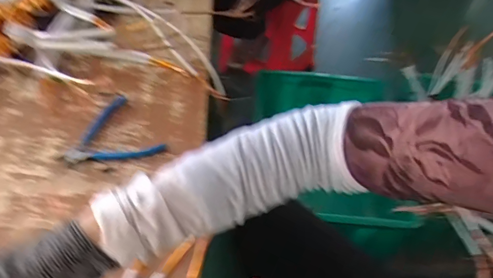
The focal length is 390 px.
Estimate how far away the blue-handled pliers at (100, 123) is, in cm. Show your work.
Opposite edges: (63, 155), (126, 102)
True size parallel to the image plane ≈ 12.1 cm
Size in pixels = sqrt((126 - 63)^2 + (155 - 102)^2) = 82 px
Distance = focal length * true size / size in pixels = 390 * 12.1 / 82 = 57.5 cm
